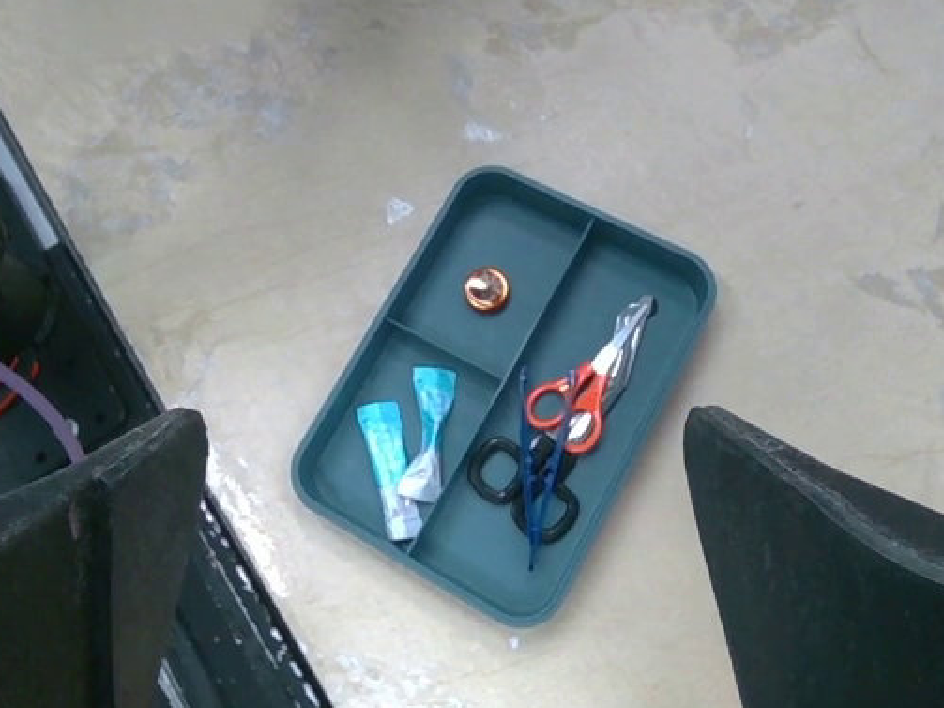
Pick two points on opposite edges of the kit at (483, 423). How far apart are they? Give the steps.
True size ≈ 21.9 cm
Endpoints: (409, 567), (594, 210)
Size in pixels = √((594 − 409)² + (567 − 210)²) = 402 px
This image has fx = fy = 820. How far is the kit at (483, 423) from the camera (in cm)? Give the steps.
Distance = focal length × true size / size in pixels = 820 × 21.9 / 402 = 44.7 cm
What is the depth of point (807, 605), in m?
0.10
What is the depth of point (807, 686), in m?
0.10
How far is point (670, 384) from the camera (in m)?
0.43
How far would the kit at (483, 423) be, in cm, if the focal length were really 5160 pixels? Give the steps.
Distance = focal length × true size / size in pixels = 5160 × 21.9 / 402 = 281.1 cm
